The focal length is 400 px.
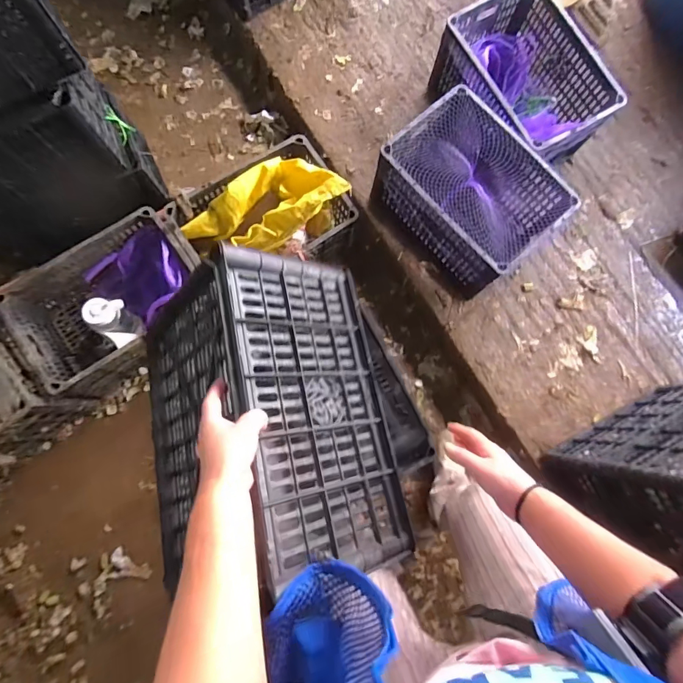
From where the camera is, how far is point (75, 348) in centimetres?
115.2

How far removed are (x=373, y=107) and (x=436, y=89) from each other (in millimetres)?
200

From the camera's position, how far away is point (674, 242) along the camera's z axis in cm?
123.3

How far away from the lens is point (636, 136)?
130.8 centimetres

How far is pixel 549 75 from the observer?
120.5 centimetres

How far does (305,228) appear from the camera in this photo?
1145 millimetres

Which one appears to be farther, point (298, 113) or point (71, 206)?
point (298, 113)

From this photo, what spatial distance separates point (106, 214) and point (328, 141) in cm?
67.8

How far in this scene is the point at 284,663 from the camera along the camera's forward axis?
396mm

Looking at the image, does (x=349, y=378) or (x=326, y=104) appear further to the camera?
(x=326, y=104)

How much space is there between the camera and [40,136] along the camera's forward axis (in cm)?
85.6

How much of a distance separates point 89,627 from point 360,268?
1.25 m

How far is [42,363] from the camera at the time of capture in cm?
97.7

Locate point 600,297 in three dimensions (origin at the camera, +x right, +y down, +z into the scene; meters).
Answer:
(0.755, -0.127, 1.182)

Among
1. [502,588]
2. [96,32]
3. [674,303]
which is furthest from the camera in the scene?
[96,32]

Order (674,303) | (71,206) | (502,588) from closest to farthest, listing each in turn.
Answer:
(502,588) → (71,206) → (674,303)

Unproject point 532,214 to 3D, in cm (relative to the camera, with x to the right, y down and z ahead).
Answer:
(51.6, -34.4, 109.6)

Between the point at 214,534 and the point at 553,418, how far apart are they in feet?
3.41

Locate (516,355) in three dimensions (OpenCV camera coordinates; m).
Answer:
(0.494, 0.039, 1.141)

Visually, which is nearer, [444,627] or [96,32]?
[444,627]

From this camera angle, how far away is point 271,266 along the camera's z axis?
0.56m

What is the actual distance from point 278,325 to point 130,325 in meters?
0.78

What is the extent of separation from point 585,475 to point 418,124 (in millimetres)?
943
